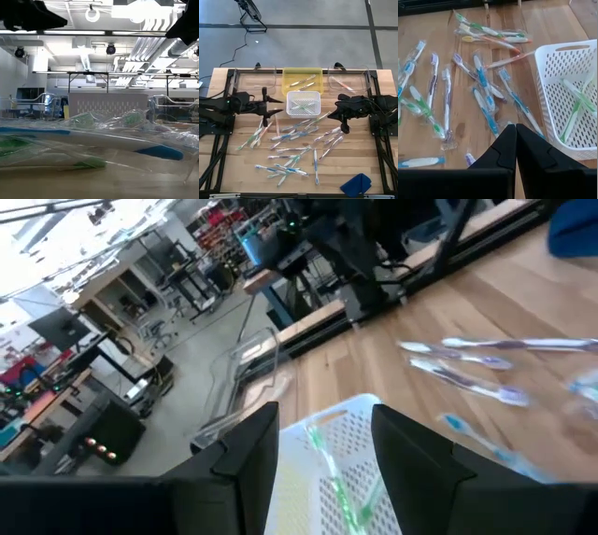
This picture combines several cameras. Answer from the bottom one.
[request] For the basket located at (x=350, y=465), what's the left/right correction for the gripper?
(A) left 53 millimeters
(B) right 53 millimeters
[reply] B
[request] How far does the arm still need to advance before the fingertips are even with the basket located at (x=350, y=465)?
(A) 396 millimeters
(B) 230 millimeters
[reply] B
